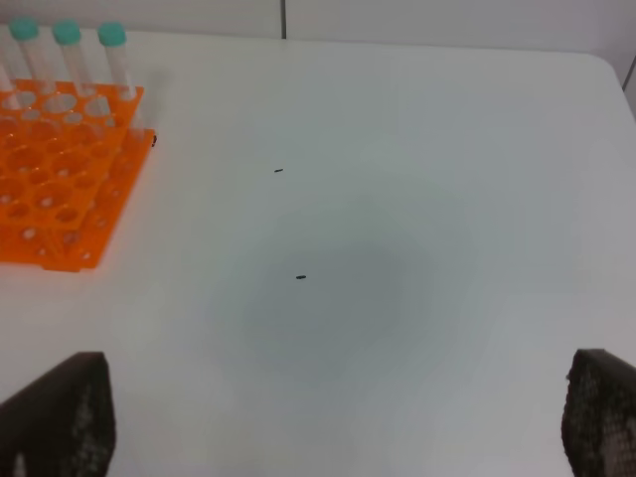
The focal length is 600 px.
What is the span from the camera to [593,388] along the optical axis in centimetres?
10.9

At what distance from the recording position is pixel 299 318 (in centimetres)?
43.7

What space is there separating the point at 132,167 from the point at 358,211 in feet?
0.652

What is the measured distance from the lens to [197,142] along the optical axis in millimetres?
568

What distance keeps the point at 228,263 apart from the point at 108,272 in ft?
0.301

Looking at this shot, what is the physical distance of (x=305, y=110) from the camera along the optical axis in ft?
1.963

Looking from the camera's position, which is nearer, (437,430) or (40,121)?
(437,430)

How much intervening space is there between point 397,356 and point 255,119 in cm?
28.8

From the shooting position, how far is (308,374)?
0.408 metres

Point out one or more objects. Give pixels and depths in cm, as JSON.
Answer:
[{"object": "rack", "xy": [60, 190], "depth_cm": 45.5}]

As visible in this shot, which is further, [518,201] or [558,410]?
[518,201]

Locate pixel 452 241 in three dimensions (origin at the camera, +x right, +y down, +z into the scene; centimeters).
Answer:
(11.0, 0.0, 48.4)

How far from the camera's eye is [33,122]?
48.6cm

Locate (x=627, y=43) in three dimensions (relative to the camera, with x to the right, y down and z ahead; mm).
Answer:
(336, -215, 651)

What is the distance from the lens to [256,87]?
2.048 ft

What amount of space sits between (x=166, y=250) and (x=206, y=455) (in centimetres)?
17.3

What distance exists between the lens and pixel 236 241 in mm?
486
